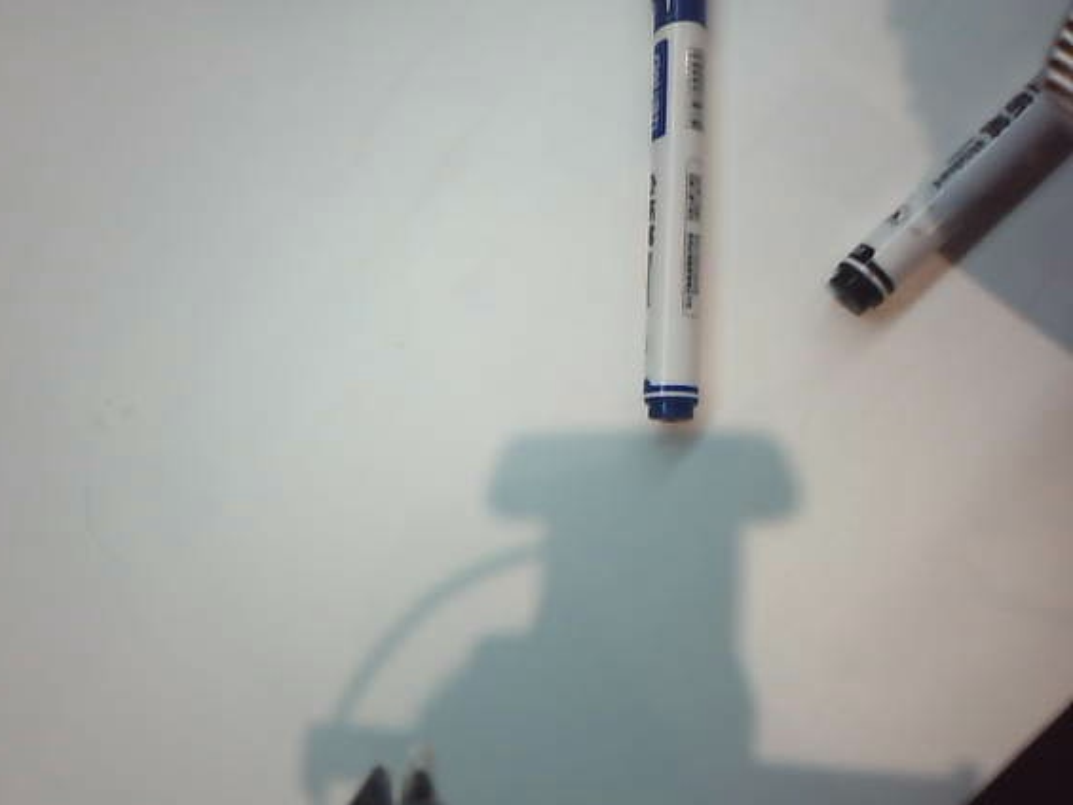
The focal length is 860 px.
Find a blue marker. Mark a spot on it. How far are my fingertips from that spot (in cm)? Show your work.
Where the fingertips would meet: pixel (397, 803), depth ~ 9.5 cm
Blue marker: pixel (678, 118), depth ~ 24.6 cm
Forward = object depth - fingertip depth = 24.6 - 9.5 = 15.1 cm
Right of the fingertips ~ 6.5 cm
Down from the fingertips ~ -13.5 cm
Straight-line distance = sqrt(forward**2 + right**2 + down**2) = sqrt(15.1**2 + 6.5**2 + (-13.5)**2) = 21.3 cm
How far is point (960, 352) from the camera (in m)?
0.230
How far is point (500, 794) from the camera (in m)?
0.262
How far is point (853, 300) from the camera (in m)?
0.231
